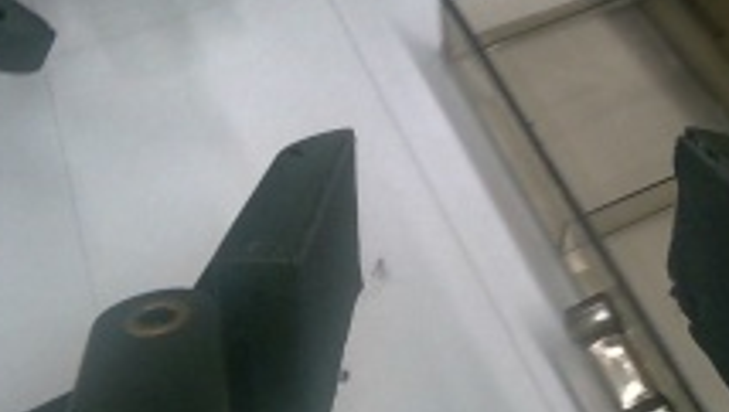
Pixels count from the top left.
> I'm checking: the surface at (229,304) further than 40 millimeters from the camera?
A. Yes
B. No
A. Yes
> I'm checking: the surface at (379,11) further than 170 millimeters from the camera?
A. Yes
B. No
A. Yes
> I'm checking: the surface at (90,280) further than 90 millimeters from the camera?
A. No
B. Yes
B. Yes
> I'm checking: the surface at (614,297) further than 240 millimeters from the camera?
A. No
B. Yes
A. No
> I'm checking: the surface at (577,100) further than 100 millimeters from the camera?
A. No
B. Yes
B. Yes
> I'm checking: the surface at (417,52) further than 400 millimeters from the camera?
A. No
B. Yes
A. No
